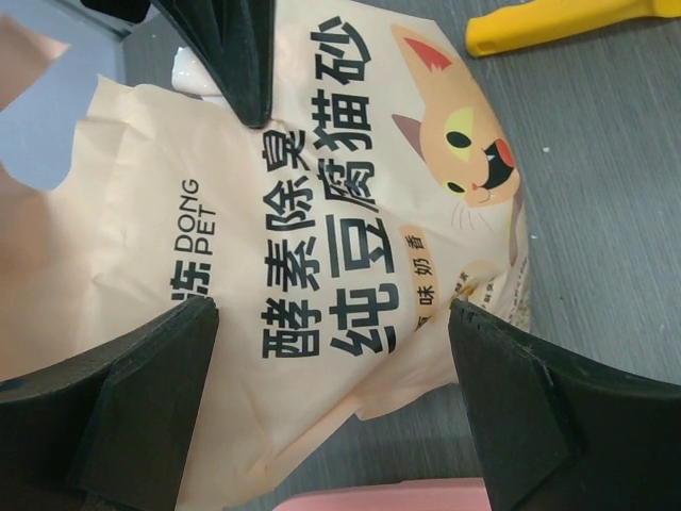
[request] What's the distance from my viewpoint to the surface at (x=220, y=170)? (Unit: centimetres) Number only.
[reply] 16.3
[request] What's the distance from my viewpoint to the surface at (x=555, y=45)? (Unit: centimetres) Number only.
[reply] 29.2
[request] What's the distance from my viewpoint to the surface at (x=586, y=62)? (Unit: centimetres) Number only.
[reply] 28.3
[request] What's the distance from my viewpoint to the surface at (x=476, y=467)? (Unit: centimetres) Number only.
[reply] 29.8
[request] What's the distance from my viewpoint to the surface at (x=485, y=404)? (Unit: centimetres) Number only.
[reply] 11.5
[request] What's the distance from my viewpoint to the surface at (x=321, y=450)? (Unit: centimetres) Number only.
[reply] 35.9
